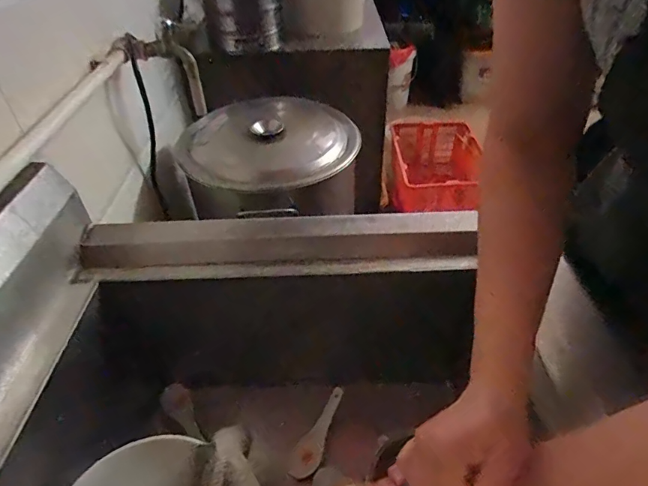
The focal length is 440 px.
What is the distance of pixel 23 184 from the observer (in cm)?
45.8

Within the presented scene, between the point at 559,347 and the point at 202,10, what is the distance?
3.356 feet

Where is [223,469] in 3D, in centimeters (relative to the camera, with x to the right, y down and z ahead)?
(-9.6, 21.9, 42.1)

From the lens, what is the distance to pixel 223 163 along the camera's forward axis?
0.85m

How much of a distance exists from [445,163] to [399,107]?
3.030 feet

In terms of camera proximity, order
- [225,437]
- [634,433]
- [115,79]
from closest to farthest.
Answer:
1. [634,433]
2. [225,437]
3. [115,79]

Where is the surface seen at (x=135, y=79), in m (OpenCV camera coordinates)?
(-0.309, -0.269, 0.719)

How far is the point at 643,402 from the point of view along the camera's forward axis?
29.7 cm

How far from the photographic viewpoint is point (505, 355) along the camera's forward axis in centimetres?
36.4

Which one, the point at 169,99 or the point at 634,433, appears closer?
the point at 634,433

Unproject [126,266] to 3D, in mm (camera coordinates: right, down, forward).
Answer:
(-237, 28, 525)

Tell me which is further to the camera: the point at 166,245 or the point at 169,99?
the point at 169,99

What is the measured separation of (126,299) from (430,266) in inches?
13.74

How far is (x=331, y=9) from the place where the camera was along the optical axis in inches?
44.29

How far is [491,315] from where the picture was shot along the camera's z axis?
0.38 metres

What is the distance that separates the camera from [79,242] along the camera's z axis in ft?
1.72

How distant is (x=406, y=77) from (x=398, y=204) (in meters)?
1.24

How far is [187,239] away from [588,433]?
1.468 feet

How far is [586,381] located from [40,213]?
538 millimetres

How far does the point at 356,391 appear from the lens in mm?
608

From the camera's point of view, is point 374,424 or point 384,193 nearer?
point 374,424

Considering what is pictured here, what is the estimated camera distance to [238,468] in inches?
16.93

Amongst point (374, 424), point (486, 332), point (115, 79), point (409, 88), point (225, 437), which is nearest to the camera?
point (486, 332)
